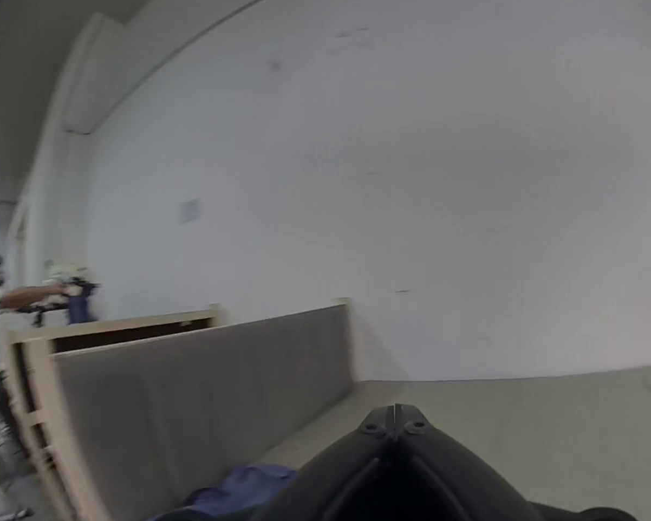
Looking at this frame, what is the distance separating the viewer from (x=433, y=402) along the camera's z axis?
927 mm

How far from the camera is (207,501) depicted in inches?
18.54

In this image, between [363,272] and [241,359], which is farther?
[363,272]

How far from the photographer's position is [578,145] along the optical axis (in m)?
0.900

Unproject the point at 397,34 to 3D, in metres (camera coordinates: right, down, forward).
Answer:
(0.308, -1.197, 1.320)

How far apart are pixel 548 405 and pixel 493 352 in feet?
1.223

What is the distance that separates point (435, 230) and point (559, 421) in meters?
0.850

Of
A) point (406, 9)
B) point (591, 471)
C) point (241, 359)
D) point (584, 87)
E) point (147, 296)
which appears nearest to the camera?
point (591, 471)

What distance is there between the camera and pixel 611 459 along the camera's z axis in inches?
13.64

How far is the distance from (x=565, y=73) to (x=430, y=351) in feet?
4.605

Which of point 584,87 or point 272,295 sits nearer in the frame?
point 584,87

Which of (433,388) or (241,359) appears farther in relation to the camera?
(433,388)

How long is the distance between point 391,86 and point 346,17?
0.672m

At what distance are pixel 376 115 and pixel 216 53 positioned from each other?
1.655 meters

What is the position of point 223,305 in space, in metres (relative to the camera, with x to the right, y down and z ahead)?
(-0.610, 0.254, 1.780)

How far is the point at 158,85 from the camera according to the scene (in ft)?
8.207

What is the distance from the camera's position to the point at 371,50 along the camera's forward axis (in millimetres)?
1386

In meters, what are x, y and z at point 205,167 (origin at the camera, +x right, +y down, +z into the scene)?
(-0.813, -0.615, 1.929)

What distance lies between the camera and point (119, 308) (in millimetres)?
2585

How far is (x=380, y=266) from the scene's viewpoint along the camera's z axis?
1310 millimetres

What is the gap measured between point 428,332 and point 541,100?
113.5cm

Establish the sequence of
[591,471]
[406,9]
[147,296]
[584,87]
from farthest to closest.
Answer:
1. [147,296]
2. [406,9]
3. [584,87]
4. [591,471]

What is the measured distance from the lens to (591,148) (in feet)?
2.860
